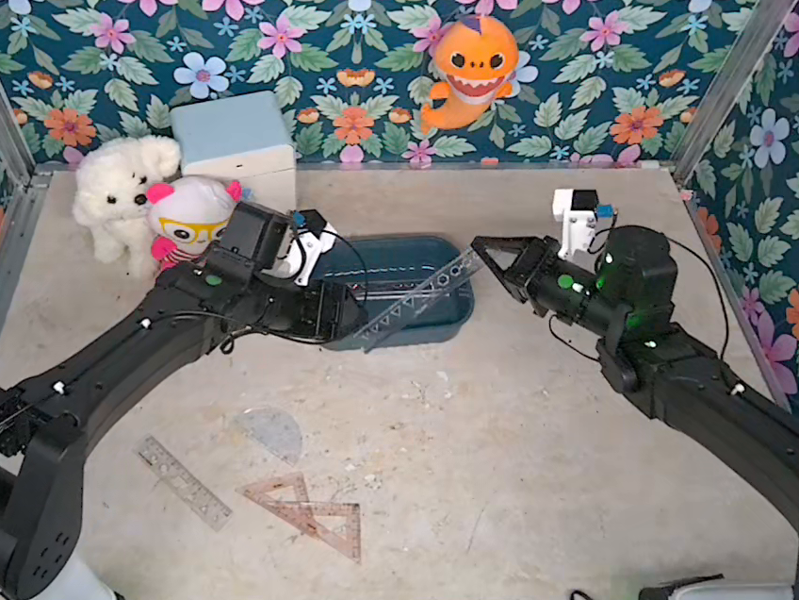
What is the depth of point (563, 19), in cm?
104.5
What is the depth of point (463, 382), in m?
0.972
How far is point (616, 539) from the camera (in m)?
0.838
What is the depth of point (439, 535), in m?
0.841
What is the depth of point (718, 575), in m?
0.666
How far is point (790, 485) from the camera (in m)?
0.487
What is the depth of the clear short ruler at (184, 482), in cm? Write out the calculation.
Physical size: about 15.0 cm
Opposite edges: (143, 443), (226, 522)
Apparent size = sqrt((226 - 143)^2 + (522 - 443)^2) = 115 px
Focal length: about 690 px
Depth = focal length * physical size / apparent size = 690 * 15.0 / 115 = 90.0 cm
